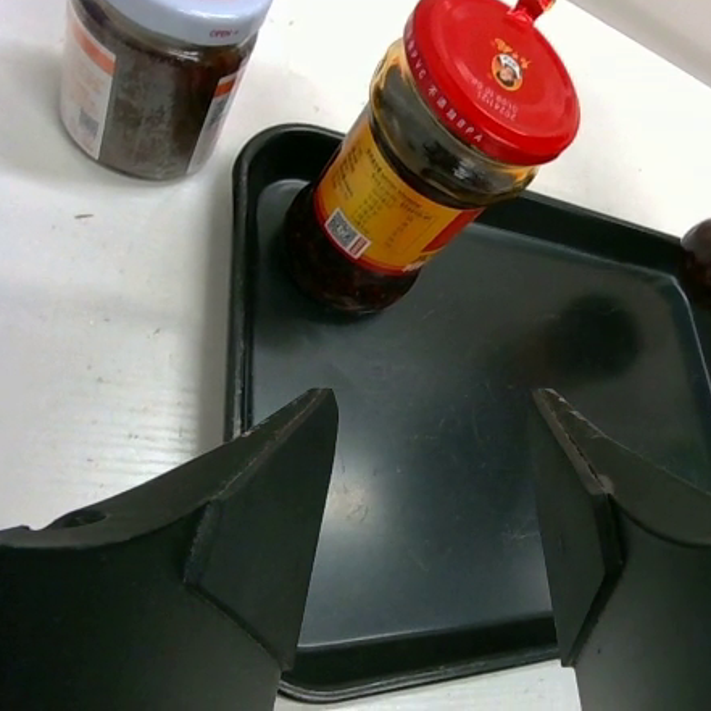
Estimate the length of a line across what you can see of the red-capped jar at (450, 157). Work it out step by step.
True size ≈ 5.7 cm
Endpoints: (368, 106), (511, 196)
Size in pixels = √((511 − 368)² + (196 − 106)²) = 169 px
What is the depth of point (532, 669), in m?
0.278
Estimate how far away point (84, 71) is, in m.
0.219
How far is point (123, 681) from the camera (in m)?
0.063
